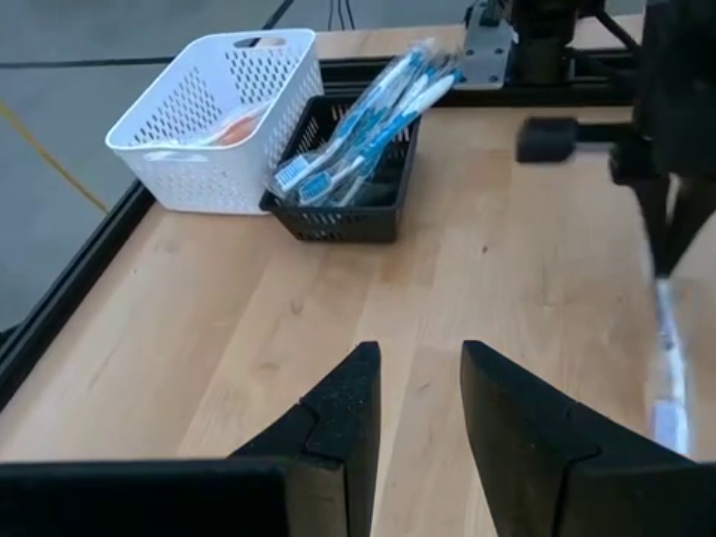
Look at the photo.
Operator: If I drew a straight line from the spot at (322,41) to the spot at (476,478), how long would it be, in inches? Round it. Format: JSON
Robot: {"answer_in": 22}
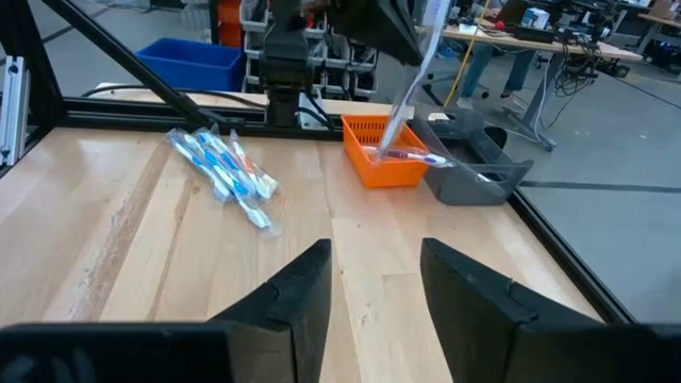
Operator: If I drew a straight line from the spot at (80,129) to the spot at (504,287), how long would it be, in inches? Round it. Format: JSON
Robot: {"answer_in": 26}
